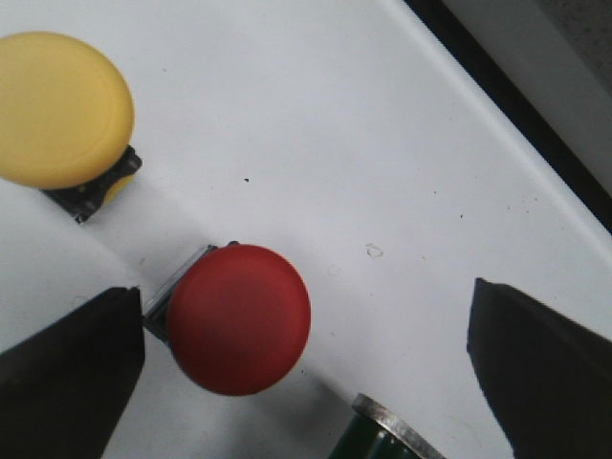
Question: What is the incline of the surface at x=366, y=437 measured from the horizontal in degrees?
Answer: 63°

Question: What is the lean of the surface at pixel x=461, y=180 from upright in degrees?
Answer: 90°

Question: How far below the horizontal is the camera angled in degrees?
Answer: 67°

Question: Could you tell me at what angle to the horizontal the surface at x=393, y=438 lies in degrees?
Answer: 33°

